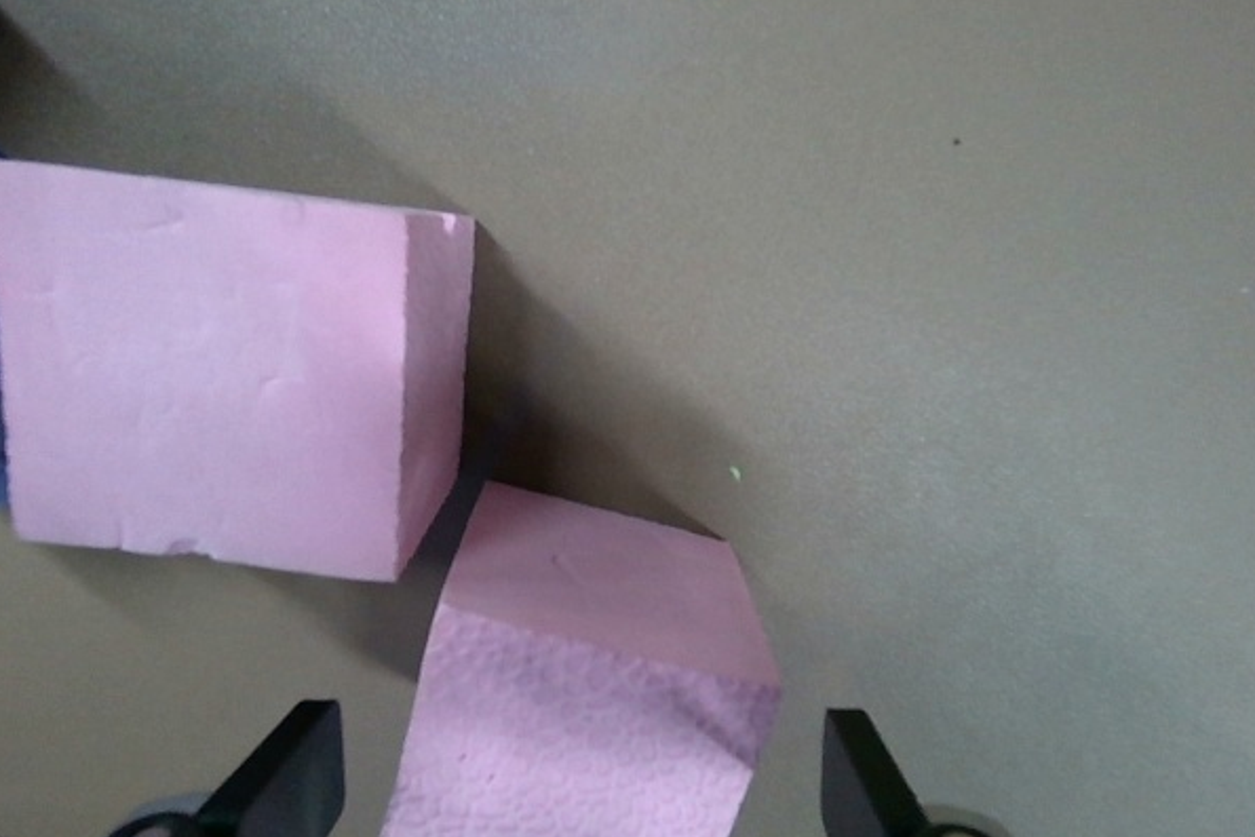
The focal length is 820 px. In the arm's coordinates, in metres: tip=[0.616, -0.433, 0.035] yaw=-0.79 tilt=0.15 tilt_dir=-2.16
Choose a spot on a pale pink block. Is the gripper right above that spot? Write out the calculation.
Pale pink block: at (233, 363)
Going straight down, the gripper lands at: (583, 750)
Offset right in the image ≈ -0.049 m
Offset up in the image ≈ 0.083 m
Image right, in the arm's axes = (cos(yaw), sin(yaw)) = (cos(-0.79), sin(-0.79)) = (0.704, -0.710)
Image up, in the arm's axes = (-sin(yaw), cos(yaw)) = (0.710, 0.704)
Move = offset right × image right + offset up × image up = -0.049 × (0.704, -0.710) + 0.083 × (0.710, 0.704) = (0.024, 0.093) m
Target = tip + move = (0.616, -0.433) + (0.024, 0.093) = (0.640, -0.340) m
Length of the move = √(0.024² + 0.093²) = 0.096 m
Lined up (within 0.02 m)? 0.096 ≥ 0.02, so no
